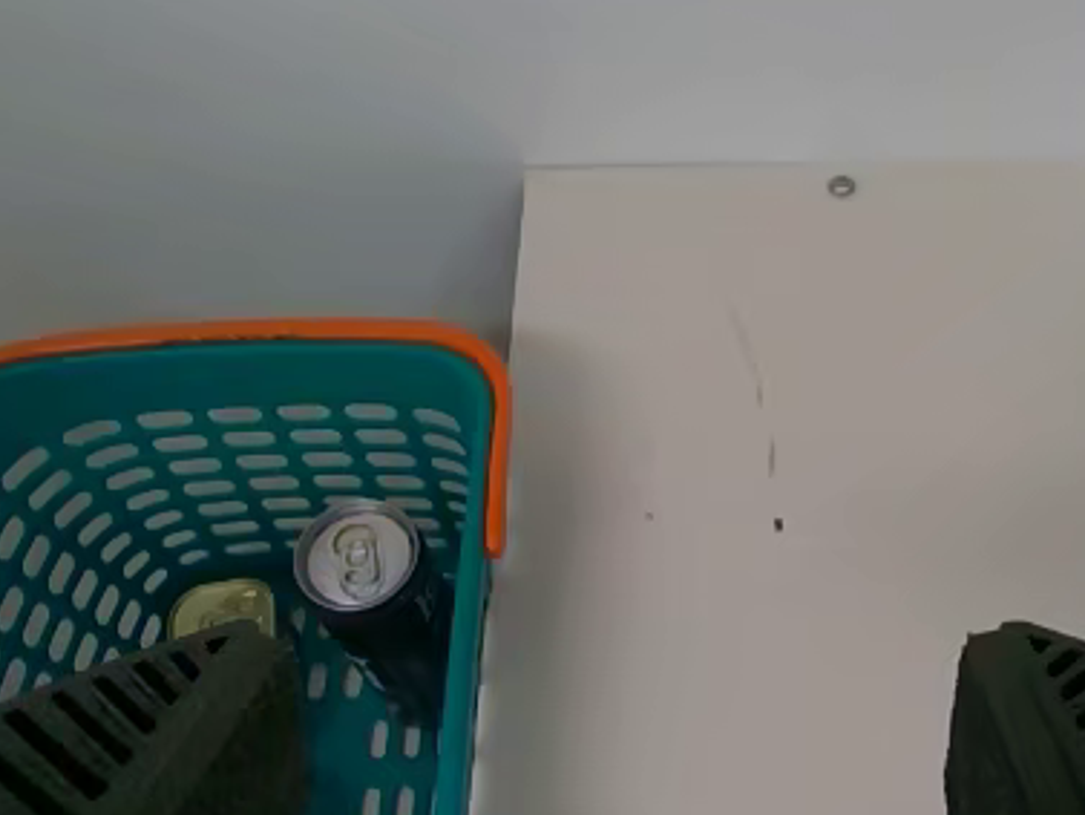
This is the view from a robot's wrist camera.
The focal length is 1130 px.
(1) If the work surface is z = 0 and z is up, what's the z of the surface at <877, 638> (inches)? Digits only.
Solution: 0.0
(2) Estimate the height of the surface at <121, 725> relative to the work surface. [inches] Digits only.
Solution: 13.9
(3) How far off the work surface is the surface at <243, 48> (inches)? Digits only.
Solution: 3.3
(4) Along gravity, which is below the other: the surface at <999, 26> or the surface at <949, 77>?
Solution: surface at <949, 77>
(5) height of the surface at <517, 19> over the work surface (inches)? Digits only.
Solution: 3.6
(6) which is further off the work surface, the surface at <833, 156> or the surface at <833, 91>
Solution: surface at <833, 91>
